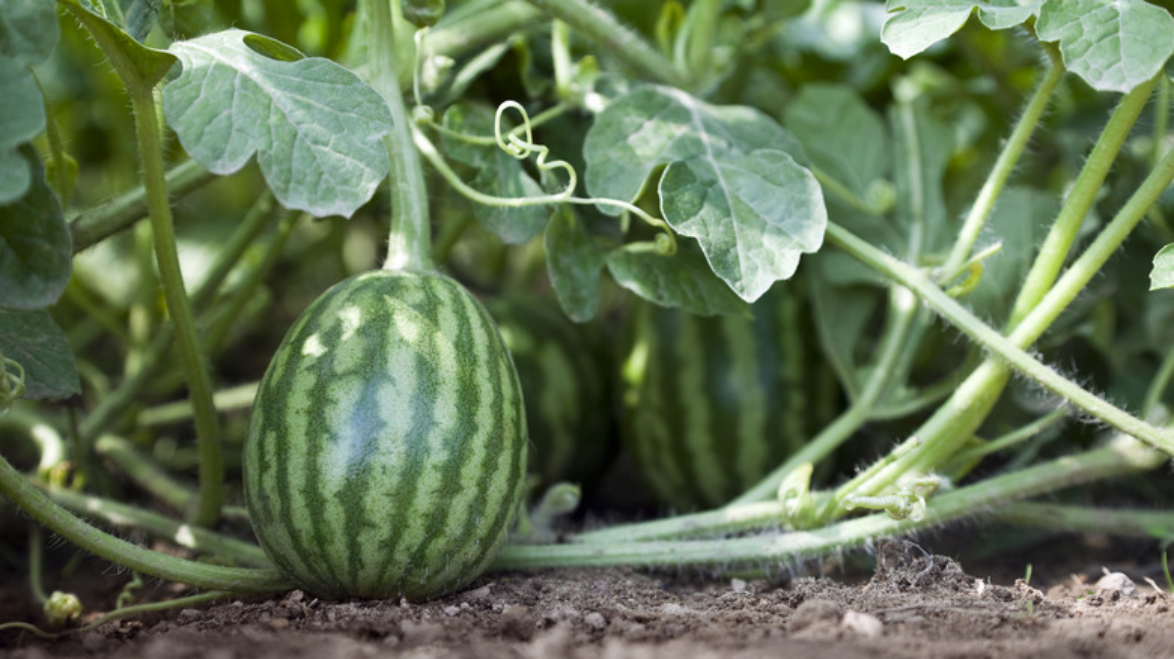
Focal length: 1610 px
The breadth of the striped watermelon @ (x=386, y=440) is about 12.2 centimetres.
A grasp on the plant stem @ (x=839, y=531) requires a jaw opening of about 1.0 centimetres.
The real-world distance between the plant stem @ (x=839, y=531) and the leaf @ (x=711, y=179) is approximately 15.6 centimetres.
